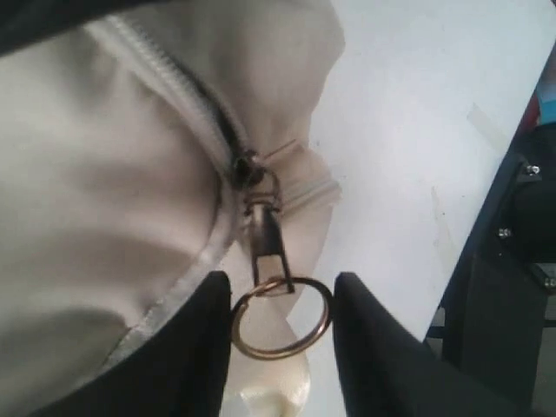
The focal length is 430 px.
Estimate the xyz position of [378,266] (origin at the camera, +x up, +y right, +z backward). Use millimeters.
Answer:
(-56, 74, -313)

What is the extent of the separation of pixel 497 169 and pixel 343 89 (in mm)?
175

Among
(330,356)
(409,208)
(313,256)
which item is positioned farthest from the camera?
(409,208)

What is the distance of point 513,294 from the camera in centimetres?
37.3

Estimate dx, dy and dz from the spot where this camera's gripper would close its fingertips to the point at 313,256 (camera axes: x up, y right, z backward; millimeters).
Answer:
(-12, 22, -157)

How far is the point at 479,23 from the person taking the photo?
0.42 metres

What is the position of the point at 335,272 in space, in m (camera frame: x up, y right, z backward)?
(-0.057, 0.040, -0.293)

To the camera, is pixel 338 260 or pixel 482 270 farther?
pixel 482 270

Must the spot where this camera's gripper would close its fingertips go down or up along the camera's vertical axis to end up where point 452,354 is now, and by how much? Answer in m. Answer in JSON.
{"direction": "down", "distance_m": 0.109}

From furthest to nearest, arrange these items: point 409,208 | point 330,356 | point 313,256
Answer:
1. point 409,208
2. point 313,256
3. point 330,356

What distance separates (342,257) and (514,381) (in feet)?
0.77

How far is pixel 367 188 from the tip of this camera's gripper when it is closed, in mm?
215

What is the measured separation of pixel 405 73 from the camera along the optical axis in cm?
36.3

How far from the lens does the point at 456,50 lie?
39.9cm

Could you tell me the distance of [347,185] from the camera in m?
0.31

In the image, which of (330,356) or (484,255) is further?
(484,255)

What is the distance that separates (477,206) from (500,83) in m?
0.14

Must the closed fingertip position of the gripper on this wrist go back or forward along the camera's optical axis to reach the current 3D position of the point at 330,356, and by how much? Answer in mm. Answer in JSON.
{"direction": "back", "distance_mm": 44}

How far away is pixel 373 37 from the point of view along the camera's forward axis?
35.2cm

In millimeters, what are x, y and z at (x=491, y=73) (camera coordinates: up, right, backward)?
(112, 207, -417)

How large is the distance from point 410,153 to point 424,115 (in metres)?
0.04

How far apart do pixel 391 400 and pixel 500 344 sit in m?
0.37

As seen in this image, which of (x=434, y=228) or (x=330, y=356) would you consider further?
(x=434, y=228)

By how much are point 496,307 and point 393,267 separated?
0.386 ft

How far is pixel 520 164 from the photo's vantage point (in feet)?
1.28

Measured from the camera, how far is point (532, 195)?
361 millimetres

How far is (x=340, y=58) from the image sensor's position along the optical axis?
0.33m
